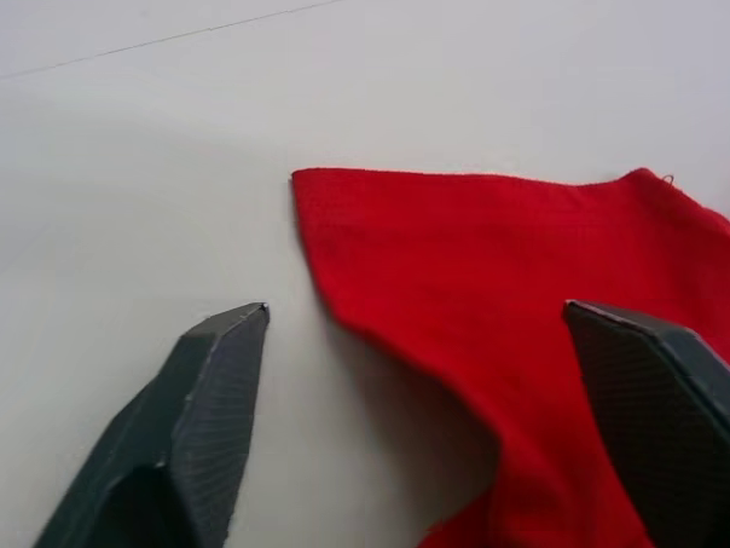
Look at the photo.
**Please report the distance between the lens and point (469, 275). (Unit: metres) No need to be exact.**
0.12 m

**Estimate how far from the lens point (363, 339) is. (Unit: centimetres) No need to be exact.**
11 cm

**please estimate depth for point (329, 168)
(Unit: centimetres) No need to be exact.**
13 cm

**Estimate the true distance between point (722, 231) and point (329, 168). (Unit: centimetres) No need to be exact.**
12 cm

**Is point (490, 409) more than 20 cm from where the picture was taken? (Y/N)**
N

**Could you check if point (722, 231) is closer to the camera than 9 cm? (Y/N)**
N

